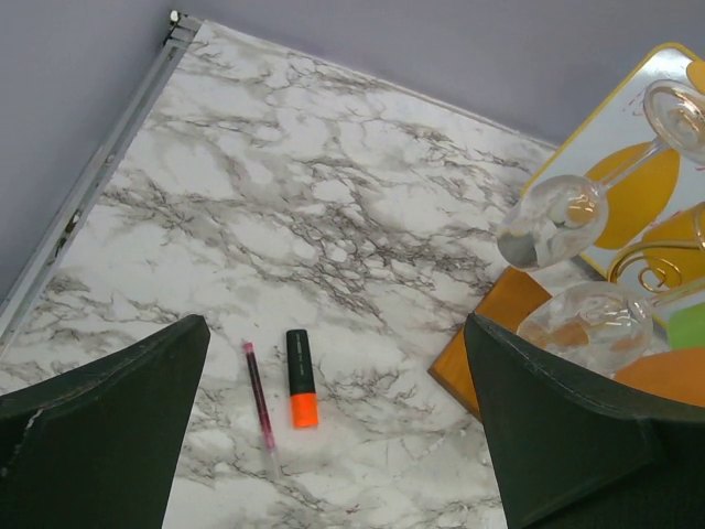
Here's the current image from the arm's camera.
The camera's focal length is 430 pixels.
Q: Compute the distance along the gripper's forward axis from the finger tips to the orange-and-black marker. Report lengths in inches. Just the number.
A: 4.6
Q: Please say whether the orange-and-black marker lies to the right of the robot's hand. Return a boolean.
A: False
